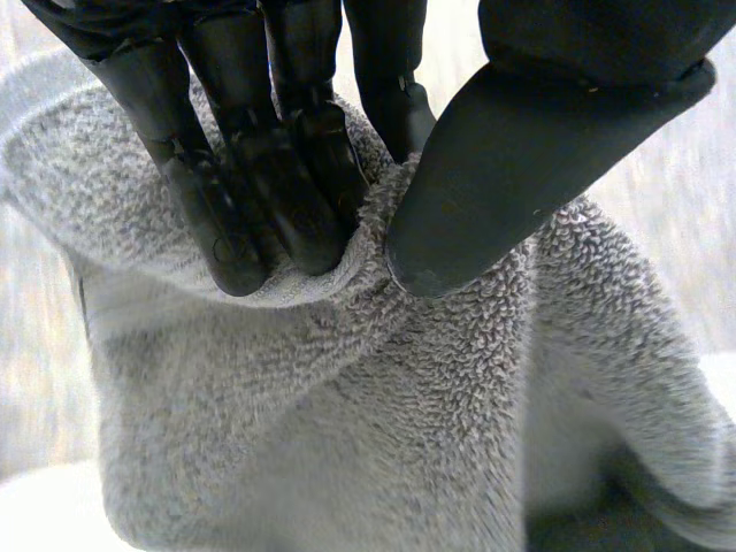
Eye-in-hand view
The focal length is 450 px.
- What's the spatial distance between the spot at pixel (43, 350) and the spot at pixel (5, 291) (centimeters)? A rough figure will do. Say it as you would aloud.
- Nine centimetres.
- Judging by depth only, is the spot at pixel (679, 255) nearer to the viewer than the spot at pixel (43, 350)? Write 1 for yes and 0 for no.
- 0
- Range to the spot at pixel (63, 305) (centimeters)? A rough figure will do. Say it as you would aloud.
- Fifty-nine centimetres.
